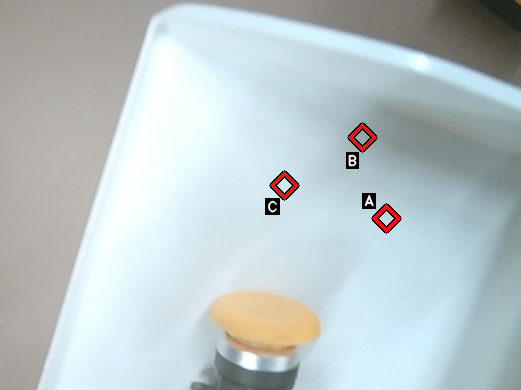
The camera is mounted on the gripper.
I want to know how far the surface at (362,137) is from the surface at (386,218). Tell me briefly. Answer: Between the surface at (362,137) and the surface at (386,218), the distance is 0.033 m.
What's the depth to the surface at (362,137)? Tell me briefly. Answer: The estimated depth of the surface at (362,137) from the camera is 0.200 m.
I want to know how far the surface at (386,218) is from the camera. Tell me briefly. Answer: Seen from the camera, the surface at (386,218) lies at a depth of 0.209 m.
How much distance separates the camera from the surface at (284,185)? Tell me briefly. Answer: The distance from the camera to the surface at (284,185) is 0.201 m.
